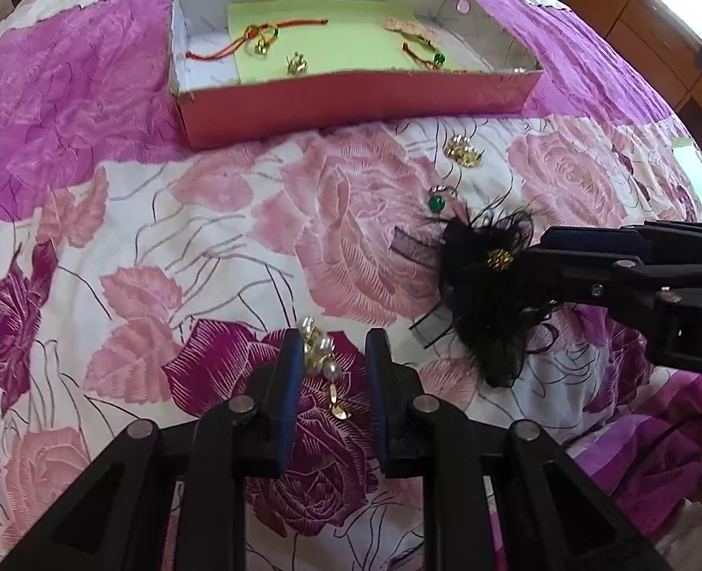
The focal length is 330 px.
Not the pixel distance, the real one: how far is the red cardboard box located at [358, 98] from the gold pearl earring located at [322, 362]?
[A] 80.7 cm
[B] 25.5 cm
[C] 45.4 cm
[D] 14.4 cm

D

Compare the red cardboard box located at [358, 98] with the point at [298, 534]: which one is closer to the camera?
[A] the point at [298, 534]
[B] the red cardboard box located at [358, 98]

A

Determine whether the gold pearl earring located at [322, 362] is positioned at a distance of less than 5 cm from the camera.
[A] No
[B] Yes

A

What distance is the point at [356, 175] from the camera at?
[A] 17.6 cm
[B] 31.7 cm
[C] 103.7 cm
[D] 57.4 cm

A

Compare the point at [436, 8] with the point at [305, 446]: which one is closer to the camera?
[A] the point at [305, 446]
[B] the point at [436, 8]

A

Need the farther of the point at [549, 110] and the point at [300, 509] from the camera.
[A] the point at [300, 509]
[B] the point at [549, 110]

B

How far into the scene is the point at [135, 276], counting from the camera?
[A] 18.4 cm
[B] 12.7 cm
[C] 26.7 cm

B

